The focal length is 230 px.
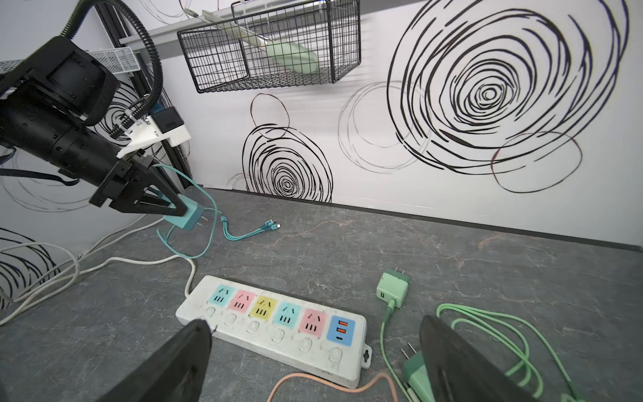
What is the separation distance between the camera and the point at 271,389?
11.57 inches

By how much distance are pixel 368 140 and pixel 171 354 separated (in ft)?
1.698

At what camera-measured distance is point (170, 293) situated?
1.444 ft

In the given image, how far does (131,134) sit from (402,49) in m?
0.460

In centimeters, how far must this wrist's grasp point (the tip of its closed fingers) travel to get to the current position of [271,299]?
29.7

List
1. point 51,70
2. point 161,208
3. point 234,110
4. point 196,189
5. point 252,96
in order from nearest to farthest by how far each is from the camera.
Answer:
point 51,70, point 161,208, point 252,96, point 234,110, point 196,189

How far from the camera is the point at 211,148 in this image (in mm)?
768

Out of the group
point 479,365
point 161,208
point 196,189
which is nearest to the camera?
point 479,365

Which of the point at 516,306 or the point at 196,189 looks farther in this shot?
the point at 196,189

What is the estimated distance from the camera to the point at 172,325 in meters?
0.387

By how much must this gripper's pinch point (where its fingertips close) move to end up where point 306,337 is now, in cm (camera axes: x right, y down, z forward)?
(-1.2, 12.6, 21.4)

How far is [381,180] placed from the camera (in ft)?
1.835

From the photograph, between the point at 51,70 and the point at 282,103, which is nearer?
the point at 51,70

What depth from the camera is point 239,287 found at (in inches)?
15.53

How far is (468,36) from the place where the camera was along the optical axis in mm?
367

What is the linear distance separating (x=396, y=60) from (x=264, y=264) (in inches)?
17.96

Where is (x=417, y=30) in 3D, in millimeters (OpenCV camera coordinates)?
(178, -274, 390)

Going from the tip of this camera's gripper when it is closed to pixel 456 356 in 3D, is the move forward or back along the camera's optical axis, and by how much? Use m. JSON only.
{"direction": "back", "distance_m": 0.021}

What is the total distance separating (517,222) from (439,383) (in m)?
0.540

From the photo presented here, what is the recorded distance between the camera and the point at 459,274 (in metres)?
0.392

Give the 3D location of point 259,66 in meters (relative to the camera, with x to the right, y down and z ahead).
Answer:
(-0.127, -0.284, 0.511)

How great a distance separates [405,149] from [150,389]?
0.527 metres

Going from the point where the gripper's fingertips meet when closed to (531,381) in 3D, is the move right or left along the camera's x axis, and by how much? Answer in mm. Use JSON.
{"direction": "right", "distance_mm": 257}

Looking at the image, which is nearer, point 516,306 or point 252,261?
point 516,306

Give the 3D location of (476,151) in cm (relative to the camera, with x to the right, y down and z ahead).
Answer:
(32.0, -9.0, 44.5)

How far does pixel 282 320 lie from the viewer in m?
0.335

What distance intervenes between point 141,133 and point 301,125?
1.167 feet
